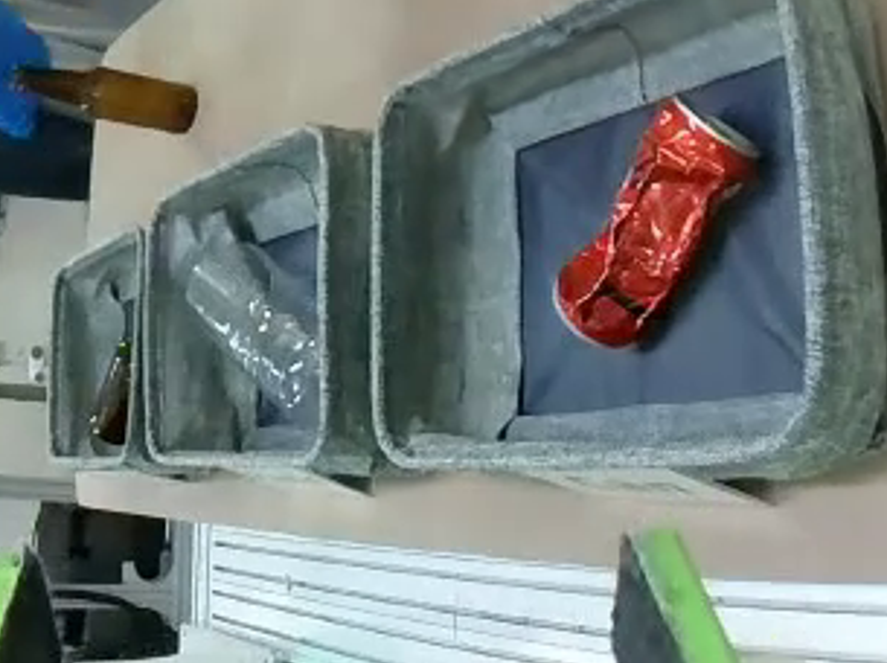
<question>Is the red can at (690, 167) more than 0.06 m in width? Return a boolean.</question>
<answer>False</answer>
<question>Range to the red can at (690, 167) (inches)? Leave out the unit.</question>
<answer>18.4</answer>
